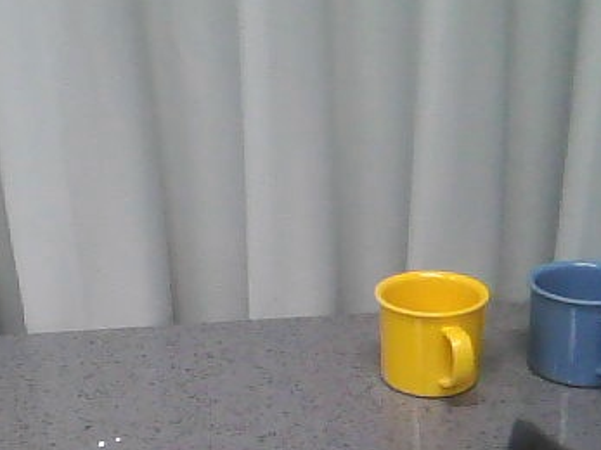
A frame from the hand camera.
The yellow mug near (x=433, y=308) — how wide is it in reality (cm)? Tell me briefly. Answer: The width across the yellow mug near (x=433, y=308) works out to 6.9 centimeters.
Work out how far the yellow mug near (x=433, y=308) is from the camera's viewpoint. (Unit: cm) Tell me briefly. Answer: The distance from the camera to the yellow mug near (x=433, y=308) is 62.7 centimeters.
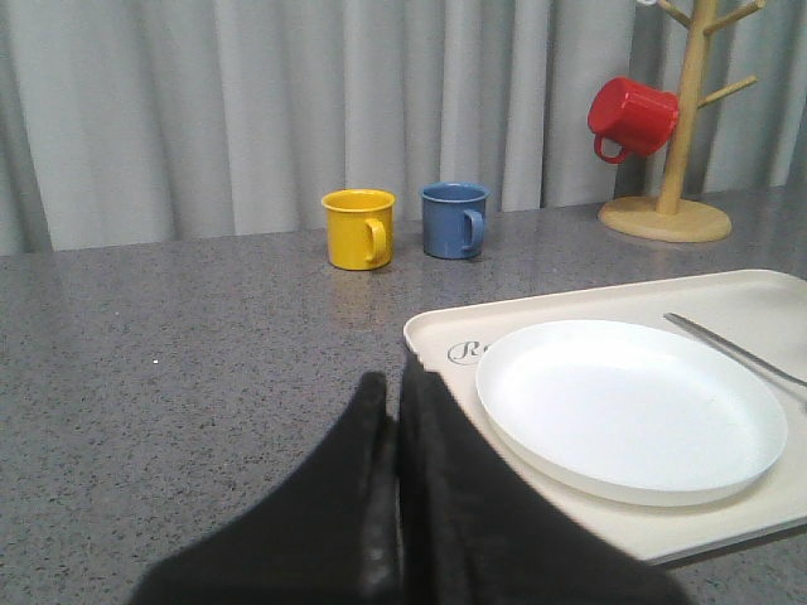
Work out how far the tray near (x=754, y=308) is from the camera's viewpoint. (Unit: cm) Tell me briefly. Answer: The distance from the camera to the tray near (x=754, y=308) is 54.9 centimeters.
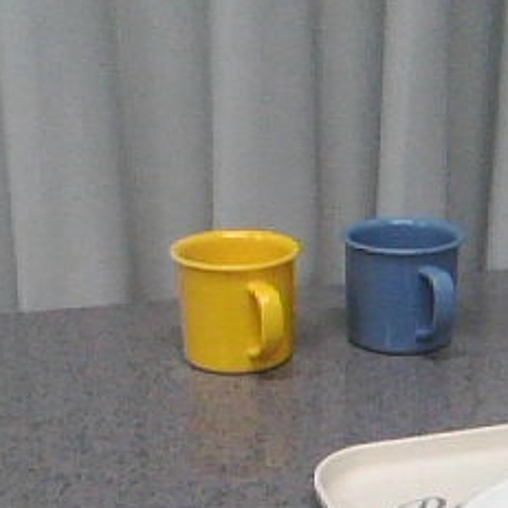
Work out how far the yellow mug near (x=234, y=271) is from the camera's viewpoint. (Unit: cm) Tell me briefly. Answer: The distance from the camera to the yellow mug near (x=234, y=271) is 61.4 centimeters.
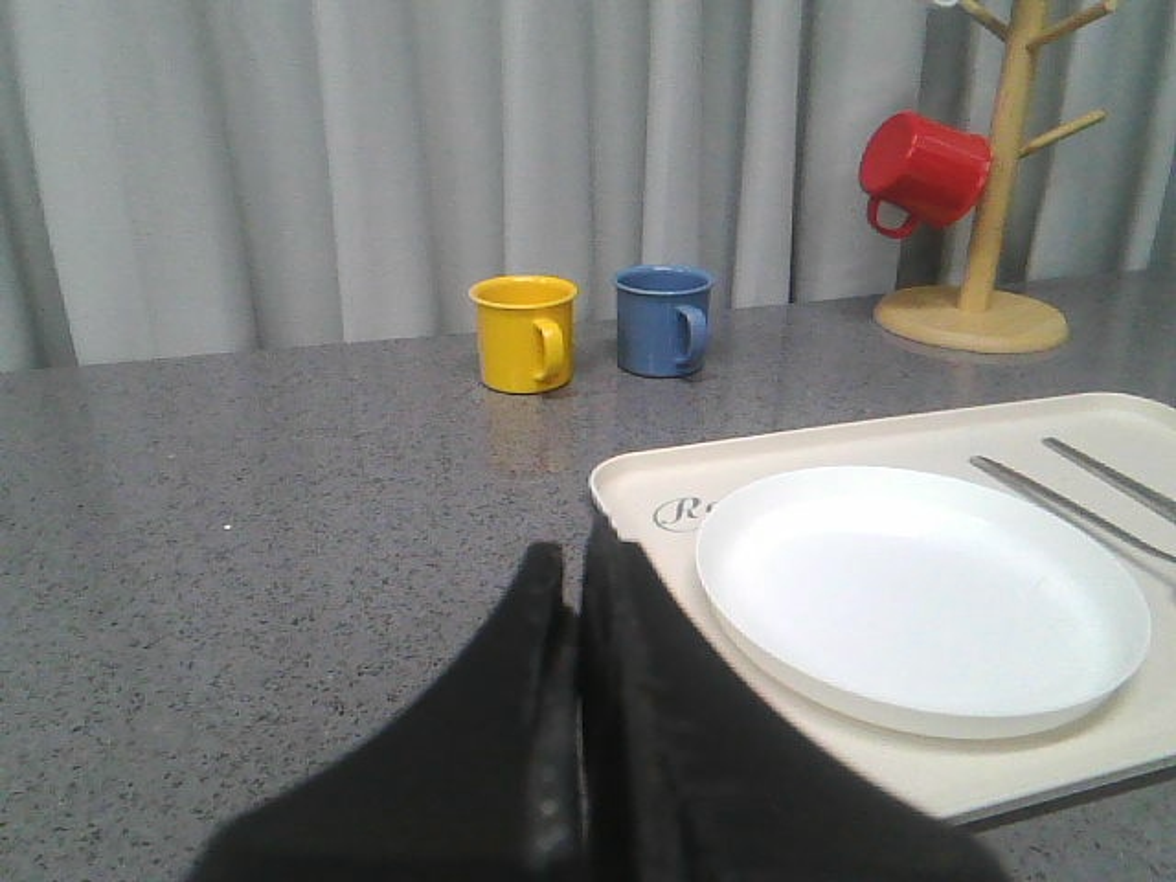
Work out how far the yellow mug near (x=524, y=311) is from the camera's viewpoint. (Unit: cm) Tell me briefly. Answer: The distance from the camera to the yellow mug near (x=524, y=311) is 61.7 centimeters.
